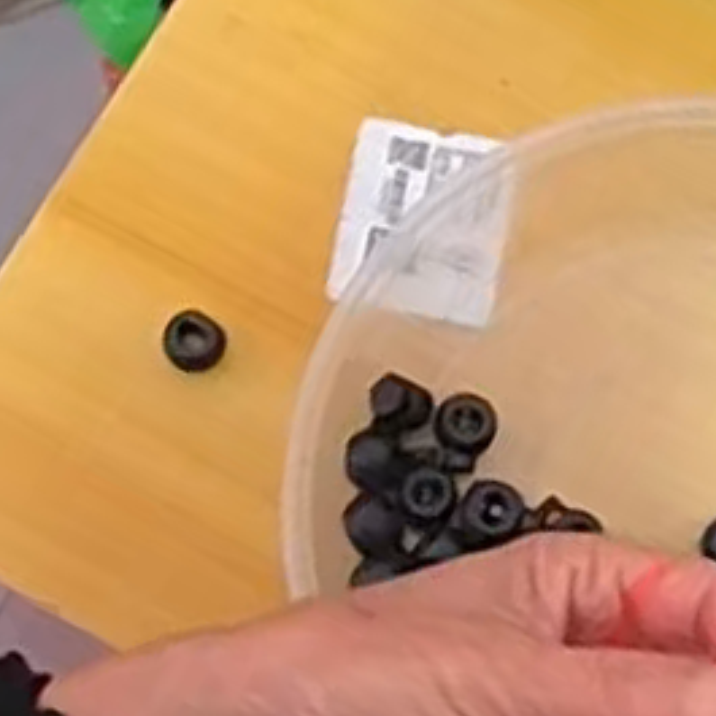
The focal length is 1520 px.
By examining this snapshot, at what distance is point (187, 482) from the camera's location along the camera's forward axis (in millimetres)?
450

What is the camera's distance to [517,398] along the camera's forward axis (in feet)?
1.454

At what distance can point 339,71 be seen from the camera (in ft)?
1.547

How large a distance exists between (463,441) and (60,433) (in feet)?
0.385

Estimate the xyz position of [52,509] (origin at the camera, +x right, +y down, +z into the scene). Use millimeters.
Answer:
(-89, 44, 442)

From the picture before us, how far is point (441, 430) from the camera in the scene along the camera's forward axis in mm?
429

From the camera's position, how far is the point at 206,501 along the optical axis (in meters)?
0.450

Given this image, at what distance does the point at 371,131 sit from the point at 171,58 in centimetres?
6.3

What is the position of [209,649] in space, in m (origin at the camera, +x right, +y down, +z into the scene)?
(-0.031, 0.060, 0.311)

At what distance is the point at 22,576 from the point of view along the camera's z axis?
1.444ft

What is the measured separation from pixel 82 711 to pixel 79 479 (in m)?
0.138

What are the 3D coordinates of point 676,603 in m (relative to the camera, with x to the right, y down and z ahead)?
(0.065, 0.050, 0.305)

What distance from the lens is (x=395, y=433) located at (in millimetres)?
429

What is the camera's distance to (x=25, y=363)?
1.463ft

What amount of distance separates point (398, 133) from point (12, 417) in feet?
0.471

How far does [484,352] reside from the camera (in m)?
0.446
